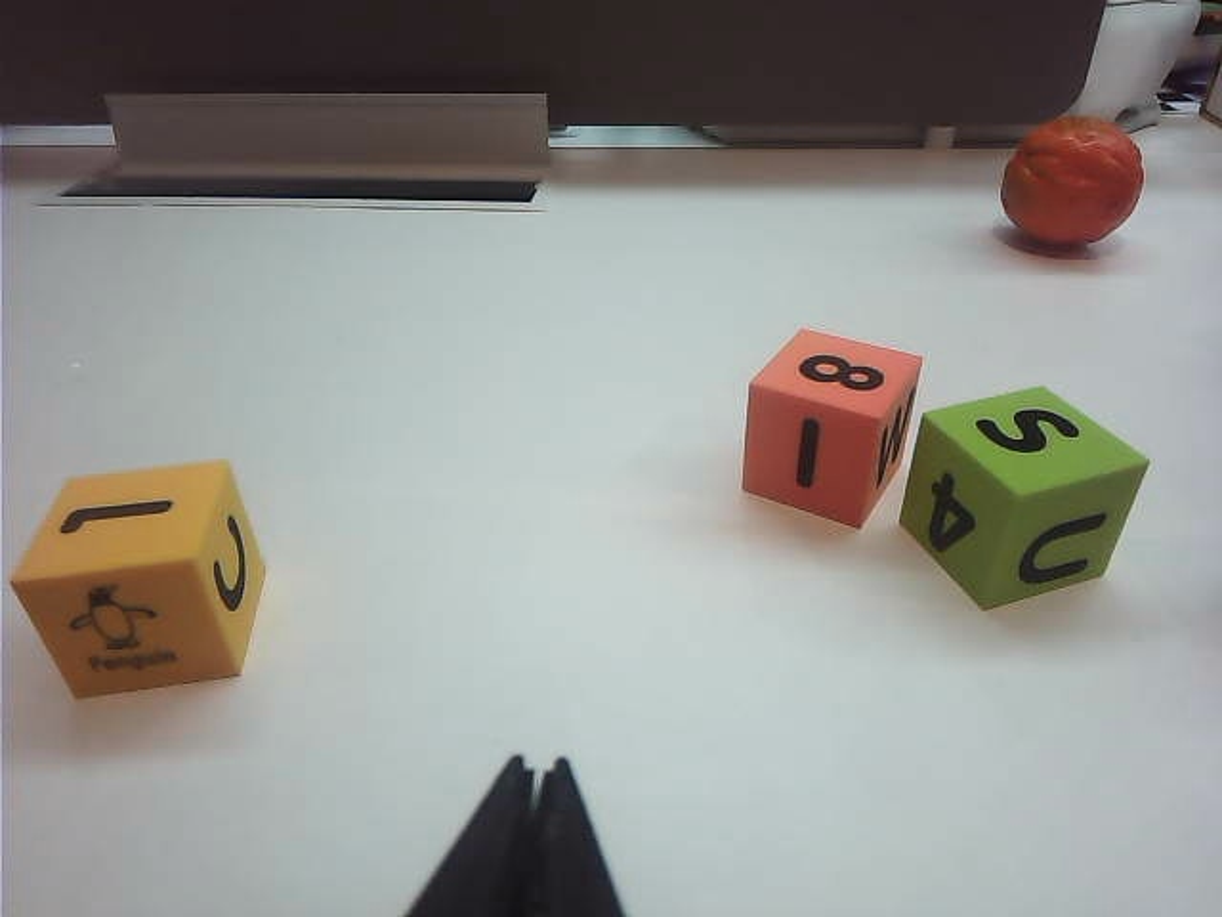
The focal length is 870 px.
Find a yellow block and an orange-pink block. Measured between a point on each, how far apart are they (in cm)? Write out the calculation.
Yellow block: pixel (140, 575), depth ≈ 25.0 cm
Orange-pink block: pixel (831, 426), depth ≈ 31.4 cm
Gap across the image ≈ 21.8 cm
Depth gap = 31.4 - 25.0 = 6.4 cm
Straight-line distance = √(gap across the image² + depth gap²) = √(21.8² + 6.4²) = 22.7 cm
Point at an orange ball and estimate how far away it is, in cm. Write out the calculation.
Position in the image: (1070, 182)
Opposite edges: (1072, 115), (1072, 249)
Size in the image = 249 - 115 = 134 px
Actual size ≈ 7.7 cm
Depth = focal length · actual size / size in the image = 870 · 7.7 / 134 = 50.0 cm
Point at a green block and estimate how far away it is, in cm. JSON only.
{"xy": [1022, 493], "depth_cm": 26.6}
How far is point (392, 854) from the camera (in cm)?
22.7
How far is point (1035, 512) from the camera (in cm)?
27.2
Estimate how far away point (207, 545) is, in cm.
26.1
